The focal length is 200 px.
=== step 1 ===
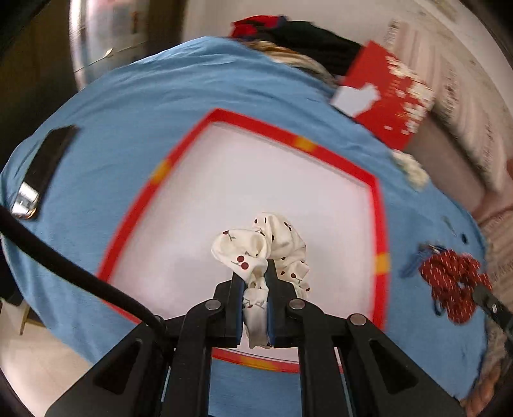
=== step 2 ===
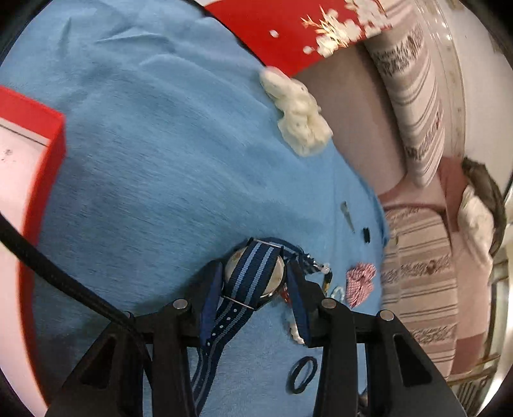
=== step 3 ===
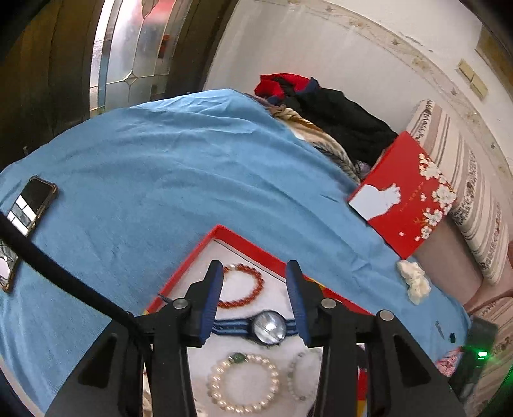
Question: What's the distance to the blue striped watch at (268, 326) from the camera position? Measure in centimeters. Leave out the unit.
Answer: 17.1

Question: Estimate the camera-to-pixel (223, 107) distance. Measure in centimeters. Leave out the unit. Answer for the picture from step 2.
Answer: 14.3

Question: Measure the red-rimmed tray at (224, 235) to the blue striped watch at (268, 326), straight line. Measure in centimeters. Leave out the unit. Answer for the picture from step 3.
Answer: 11.0

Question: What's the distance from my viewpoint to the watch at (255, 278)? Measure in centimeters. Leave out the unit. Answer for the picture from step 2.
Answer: 10.3

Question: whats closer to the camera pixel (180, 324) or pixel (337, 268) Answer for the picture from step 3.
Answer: pixel (180, 324)

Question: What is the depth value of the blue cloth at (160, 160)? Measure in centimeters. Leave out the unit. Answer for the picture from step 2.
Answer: 9.8

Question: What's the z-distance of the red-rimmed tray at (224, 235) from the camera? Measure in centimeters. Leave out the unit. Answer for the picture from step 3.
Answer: 22.1

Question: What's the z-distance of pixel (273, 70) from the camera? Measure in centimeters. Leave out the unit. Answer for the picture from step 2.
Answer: 19.0

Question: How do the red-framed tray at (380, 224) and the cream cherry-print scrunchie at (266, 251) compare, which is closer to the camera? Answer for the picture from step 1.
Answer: cream cherry-print scrunchie

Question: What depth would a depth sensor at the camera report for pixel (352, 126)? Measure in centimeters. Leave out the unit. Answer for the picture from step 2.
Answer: 40.5

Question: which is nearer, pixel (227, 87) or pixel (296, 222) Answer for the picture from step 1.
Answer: pixel (296, 222)

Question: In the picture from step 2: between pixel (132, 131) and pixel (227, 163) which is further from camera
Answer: pixel (227, 163)

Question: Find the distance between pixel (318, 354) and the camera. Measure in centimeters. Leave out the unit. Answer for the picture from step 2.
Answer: 19.8

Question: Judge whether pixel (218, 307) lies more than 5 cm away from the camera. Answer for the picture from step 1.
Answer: Yes.

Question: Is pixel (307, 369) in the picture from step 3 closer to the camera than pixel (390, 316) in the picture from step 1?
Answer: Yes.

